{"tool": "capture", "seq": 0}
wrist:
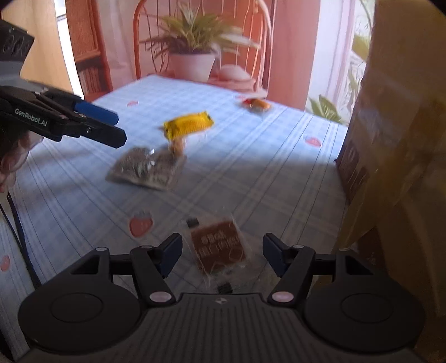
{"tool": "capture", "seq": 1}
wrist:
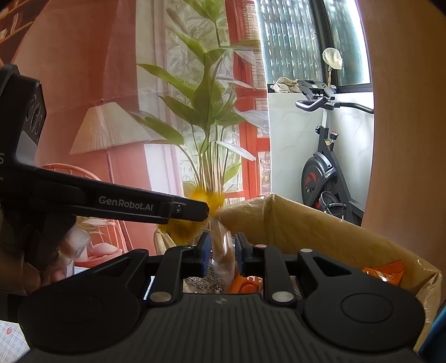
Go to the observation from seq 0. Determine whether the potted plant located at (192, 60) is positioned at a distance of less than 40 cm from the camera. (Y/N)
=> N
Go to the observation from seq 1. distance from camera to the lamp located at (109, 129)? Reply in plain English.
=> The lamp located at (109, 129) sits 47.5 cm from the camera.
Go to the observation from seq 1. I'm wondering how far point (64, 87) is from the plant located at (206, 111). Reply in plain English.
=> distance from the plant located at (206, 111) to point (64, 87) is roughly 41.4 cm
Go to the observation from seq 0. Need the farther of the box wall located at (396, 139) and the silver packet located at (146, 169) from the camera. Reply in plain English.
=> In terms of distance to the camera, between the box wall located at (396, 139) and the silver packet located at (146, 169) the larger belongs to the silver packet.
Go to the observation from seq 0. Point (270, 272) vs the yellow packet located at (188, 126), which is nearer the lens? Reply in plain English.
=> Of point (270, 272) and the yellow packet located at (188, 126), the shallower in depth is point (270, 272).
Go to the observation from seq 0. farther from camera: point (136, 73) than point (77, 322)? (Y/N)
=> Y
